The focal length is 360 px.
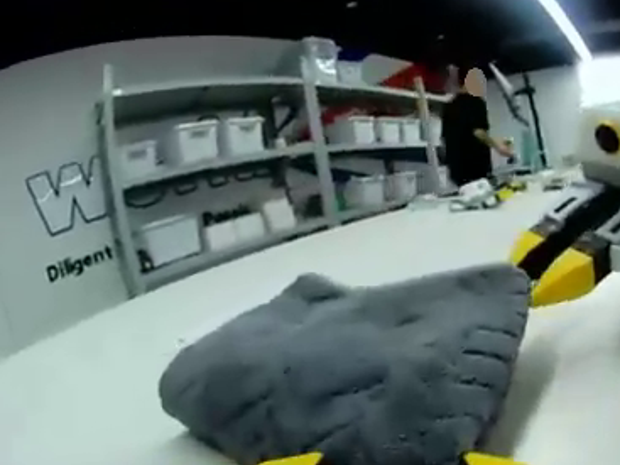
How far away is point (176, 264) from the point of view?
83.93 inches

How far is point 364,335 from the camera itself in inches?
7.01

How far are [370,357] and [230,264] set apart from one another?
0.91 metres

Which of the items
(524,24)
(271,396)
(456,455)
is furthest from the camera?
(524,24)

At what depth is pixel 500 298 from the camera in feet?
0.57

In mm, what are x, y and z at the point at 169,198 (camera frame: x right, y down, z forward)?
(-1069, -286, 2584)

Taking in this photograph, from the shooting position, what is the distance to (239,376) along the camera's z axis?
0.544ft

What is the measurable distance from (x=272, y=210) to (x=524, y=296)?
8.479ft

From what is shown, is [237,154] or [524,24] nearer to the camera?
[237,154]

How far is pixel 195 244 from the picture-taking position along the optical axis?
2329 millimetres

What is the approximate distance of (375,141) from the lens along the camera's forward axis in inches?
124.95

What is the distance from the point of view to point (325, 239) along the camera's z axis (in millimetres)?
1077

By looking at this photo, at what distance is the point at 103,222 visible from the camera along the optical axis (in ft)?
7.41

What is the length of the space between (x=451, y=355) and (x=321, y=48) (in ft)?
10.34

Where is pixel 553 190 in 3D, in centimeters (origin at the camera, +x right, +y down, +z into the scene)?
(97.4, -21.6, 122.6)

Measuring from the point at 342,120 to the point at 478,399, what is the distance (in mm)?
3147

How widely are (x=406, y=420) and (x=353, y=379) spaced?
0.03 m

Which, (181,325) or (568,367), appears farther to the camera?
(181,325)

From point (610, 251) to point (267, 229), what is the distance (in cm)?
258.0

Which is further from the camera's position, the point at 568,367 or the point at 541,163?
the point at 541,163

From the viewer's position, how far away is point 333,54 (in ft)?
9.53

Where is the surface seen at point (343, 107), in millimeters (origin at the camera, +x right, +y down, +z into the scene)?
(300, -1308, 3582)

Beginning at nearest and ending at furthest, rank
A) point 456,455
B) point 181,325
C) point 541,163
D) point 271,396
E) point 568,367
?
point 456,455, point 271,396, point 568,367, point 181,325, point 541,163
